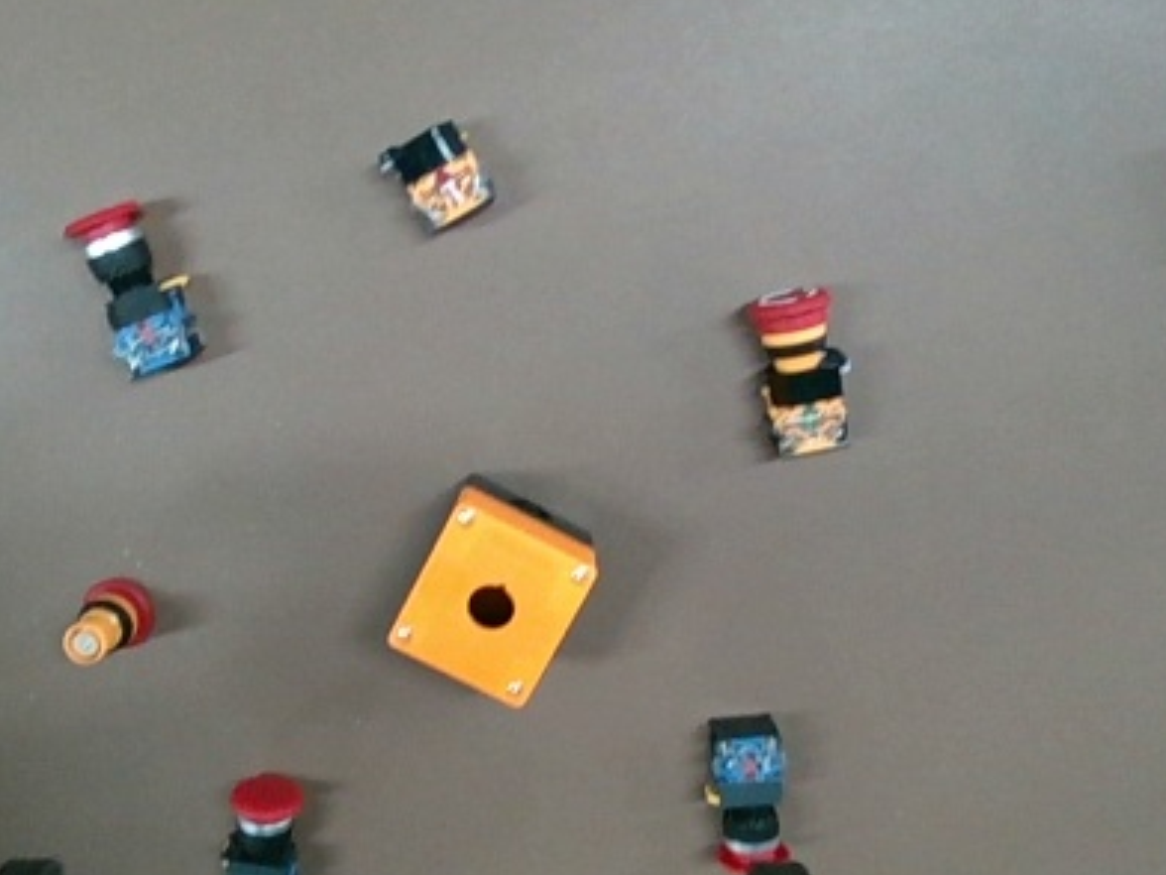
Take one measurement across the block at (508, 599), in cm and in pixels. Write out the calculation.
True size ≈ 6.9 cm
Edges: (430, 560), (566, 628)
Apparent size = √((566 − 430)² + (628 − 560)²) = 152 px
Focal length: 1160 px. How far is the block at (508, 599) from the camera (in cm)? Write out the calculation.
Depth = focal length × true size / apparent size = 1160 × 6.9 / 152 = 52.7 cm
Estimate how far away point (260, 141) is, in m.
0.54
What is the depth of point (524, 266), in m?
0.55
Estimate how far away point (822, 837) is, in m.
0.62
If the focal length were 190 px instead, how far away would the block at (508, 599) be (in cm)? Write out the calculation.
Depth = focal length × true size / apparent size = 190 × 6.9 / 152 = 8.6 cm
